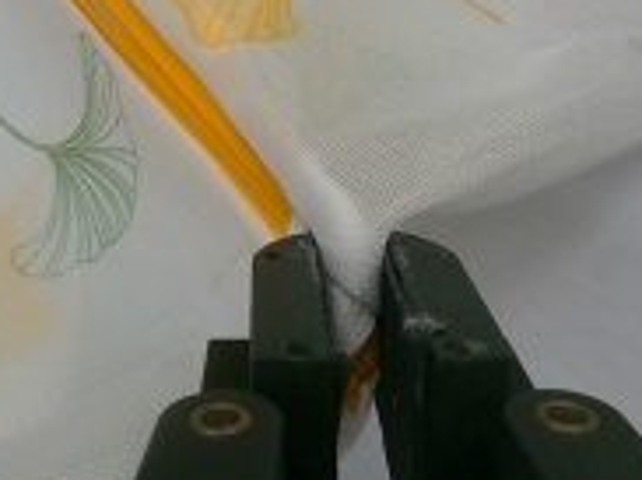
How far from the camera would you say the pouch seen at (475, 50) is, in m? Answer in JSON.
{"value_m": 0.148}
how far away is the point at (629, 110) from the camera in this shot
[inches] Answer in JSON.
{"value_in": 5.2}
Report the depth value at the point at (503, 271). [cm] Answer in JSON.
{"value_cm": 14.7}
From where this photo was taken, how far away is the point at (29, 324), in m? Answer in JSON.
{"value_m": 0.168}
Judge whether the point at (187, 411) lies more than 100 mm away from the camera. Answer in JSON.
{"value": false}
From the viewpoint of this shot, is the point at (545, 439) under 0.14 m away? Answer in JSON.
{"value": true}
